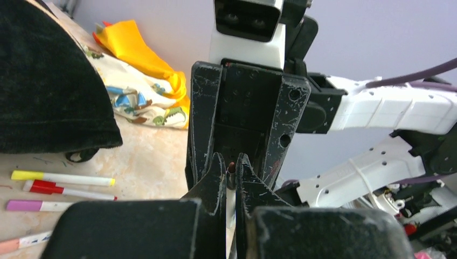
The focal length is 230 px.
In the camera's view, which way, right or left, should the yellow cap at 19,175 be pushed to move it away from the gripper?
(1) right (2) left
2

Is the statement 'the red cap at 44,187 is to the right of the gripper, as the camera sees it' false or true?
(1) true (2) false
2

